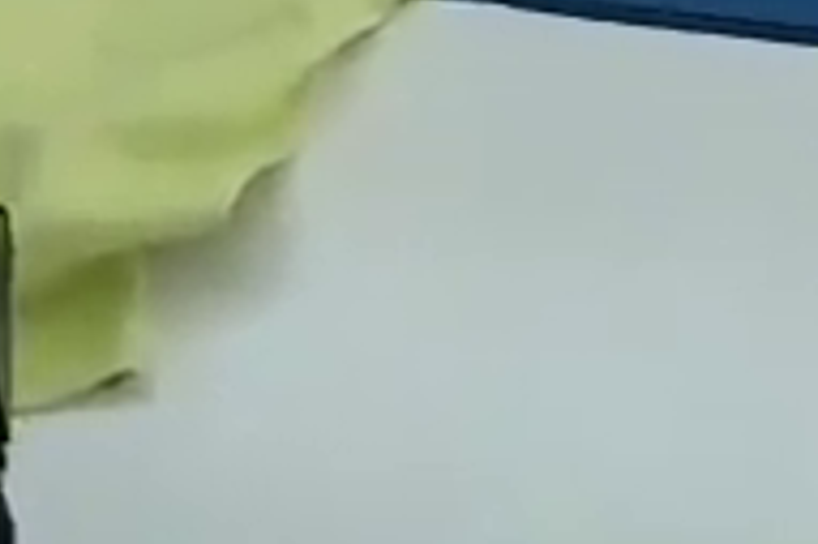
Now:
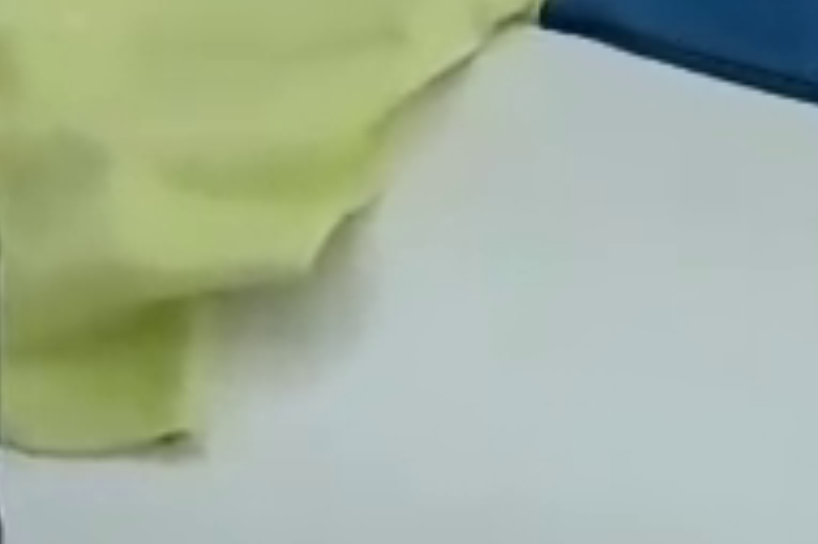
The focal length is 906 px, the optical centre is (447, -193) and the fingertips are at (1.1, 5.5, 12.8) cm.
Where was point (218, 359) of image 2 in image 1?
[156, 306]
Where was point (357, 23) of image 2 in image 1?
[267, 10]
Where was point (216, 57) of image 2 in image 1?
[145, 56]
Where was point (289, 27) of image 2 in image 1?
[210, 23]
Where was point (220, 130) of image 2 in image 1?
[147, 110]
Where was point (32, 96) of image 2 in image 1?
out of view
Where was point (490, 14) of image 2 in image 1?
out of view
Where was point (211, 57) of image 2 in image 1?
[142, 57]
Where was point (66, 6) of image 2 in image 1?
[9, 28]
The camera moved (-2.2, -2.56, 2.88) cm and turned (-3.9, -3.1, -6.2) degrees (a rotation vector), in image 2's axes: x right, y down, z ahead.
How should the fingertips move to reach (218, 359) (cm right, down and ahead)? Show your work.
Match in image 1: (156, 306)
Lens distortion: too large to triangulate
Depth by eye ~ 19.2 cm
Right of the camera ~ -5.8 cm
Down from the camera ~ 13.9 cm
Offset = (right, down, depth) - fingertips = (-5.8, 13.9, 19.2) - (1.1, 5.5, 12.8) = (-6.9, 8.4, 6.4) cm
Between the fingers? no
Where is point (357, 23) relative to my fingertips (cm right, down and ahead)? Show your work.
Match in image 1: (267, 10)
Lens distortion: small
Without the rotation = (267, 10) rotated by (3.9, 3.1, 6.2) degrees = (302, -73)
Parallax in y = -73 - 23 = -96 px
Pixels from centre = -73 - (-193) = 120 px
Depth = (focal length * move down - pixels from centre * move ahead) / parallax = (906 * (-2.56) - 120 * 2.88) / (-96) = (-2319.36 - 345.6) / (-96) = -2664.96 / (-96) = 27.8 cm
Right of the camera ~ -2.8 cm
Down from the camera ~ 6.8 cm
Offset = (right, down, depth) - fingertips = (-2.8, 6.8, 27.8) - (1.1, 5.5, 12.8) = (-3.9, 1.3, 15.0) cm
Between the fingers? no
